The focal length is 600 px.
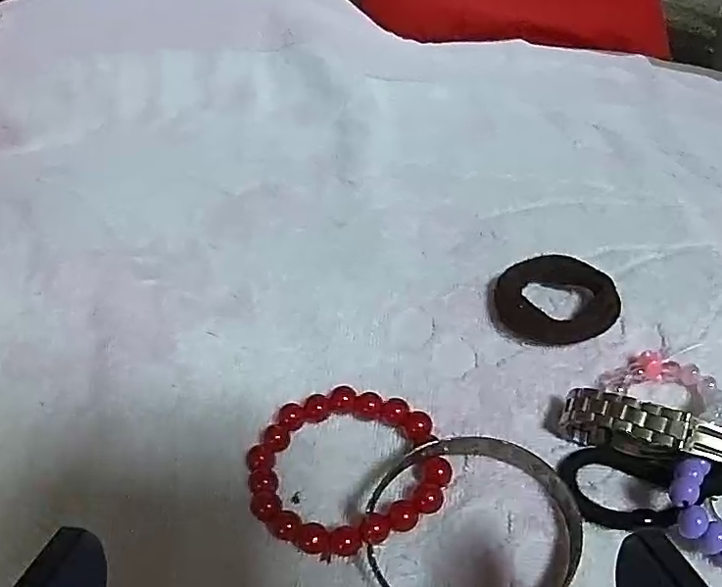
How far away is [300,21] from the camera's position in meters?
0.468

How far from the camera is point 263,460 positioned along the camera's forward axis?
0.183 meters

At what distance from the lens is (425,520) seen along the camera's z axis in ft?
0.545

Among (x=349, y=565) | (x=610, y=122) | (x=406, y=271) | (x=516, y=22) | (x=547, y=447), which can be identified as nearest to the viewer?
(x=349, y=565)

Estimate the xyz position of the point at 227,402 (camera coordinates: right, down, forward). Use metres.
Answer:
(-0.046, 0.037, 0.201)

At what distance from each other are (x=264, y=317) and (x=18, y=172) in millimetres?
272

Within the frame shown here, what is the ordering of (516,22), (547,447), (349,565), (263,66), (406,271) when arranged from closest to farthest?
(349,565), (547,447), (406,271), (263,66), (516,22)

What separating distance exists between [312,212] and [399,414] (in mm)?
130

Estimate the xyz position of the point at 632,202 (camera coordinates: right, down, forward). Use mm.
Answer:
(143, -51, 295)

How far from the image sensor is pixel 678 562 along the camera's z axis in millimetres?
87

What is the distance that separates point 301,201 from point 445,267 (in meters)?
0.088

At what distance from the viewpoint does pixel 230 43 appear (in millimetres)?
456

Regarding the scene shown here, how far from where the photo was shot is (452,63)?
1.567 ft

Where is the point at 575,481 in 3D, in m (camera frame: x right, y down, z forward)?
(0.066, 0.056, 0.170)

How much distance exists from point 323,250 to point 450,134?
0.467ft

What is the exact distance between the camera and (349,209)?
0.291 m

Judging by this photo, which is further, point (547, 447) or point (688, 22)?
point (688, 22)

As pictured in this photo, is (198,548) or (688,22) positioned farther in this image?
(688,22)

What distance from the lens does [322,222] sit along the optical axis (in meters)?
0.282

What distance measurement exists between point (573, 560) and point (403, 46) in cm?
46.8

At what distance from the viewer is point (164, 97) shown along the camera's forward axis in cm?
44.0

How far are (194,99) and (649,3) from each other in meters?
0.600

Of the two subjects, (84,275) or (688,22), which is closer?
(84,275)
